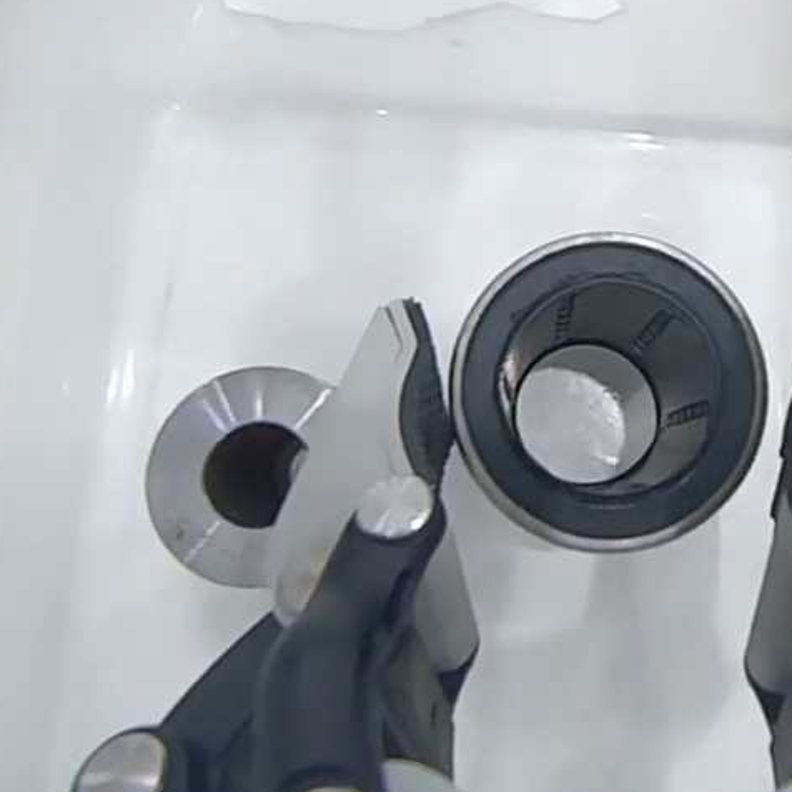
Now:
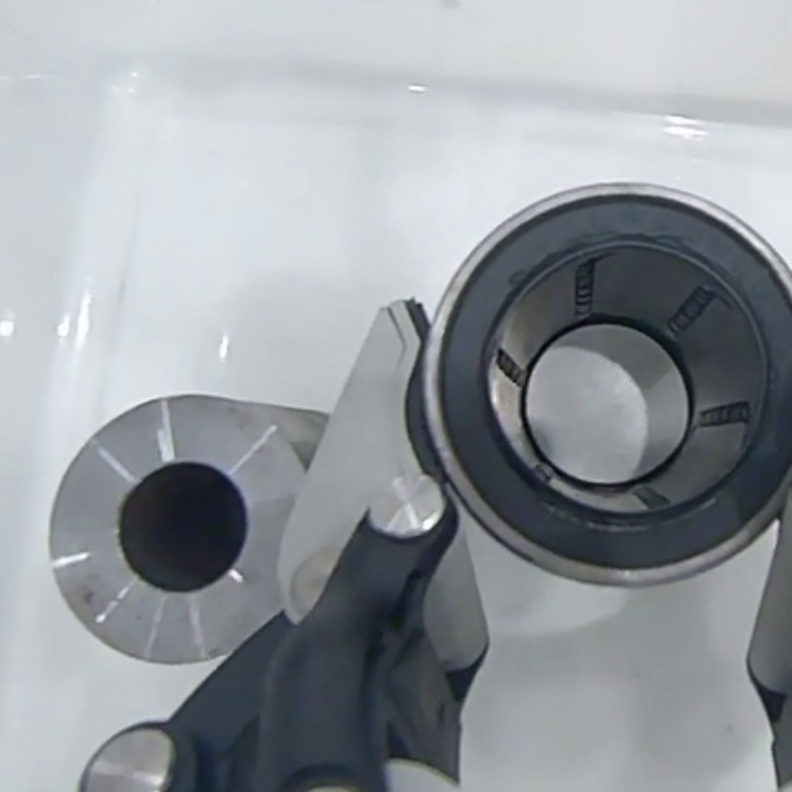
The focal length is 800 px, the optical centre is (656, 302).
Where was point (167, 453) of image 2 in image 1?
[254, 410]
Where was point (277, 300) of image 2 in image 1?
[305, 300]
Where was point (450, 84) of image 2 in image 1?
[451, 110]
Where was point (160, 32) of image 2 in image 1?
[198, 71]
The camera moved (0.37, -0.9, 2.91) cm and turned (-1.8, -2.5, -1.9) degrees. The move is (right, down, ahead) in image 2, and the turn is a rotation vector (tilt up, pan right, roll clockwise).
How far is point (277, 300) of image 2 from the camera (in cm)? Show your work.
Same point in image 1: (305, 300)
Lens distortion: small
With the camera's turn undone = (305, 300) rotated by (1.8, 2.5, 1.9) degrees = (346, 264)
Disparity in x = 346 - 277 = 69 px
Pixels from centre = 346 - 656 = -310 px
Depth = (focal length * move right - pixels from centre * move ahead) / disparity = (800 * 0.37 - (-310) * 2.91) / 69 = (296 - (-902.1)) / 69 = 1198.1 / 69 = 17.4 cm
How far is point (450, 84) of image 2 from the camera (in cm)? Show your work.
Same point in image 1: (451, 110)
Lens distortion: small
With the camera's turn undone = (451, 110) rotated by (1.8, 2.5, 1.9) degrees = (493, 79)
Disparity in x = 493 - 450 = 43 px
Pixels from centre = 493 - 656 = -163 px
Depth = (focal length * move right - pixels from centre * move ahead) / disparity = (800 * 0.37 - (-163) * 2.91) / 43 = (296 - (-474.33)) / 43 = 770.33 / 43 = 17.9 cm
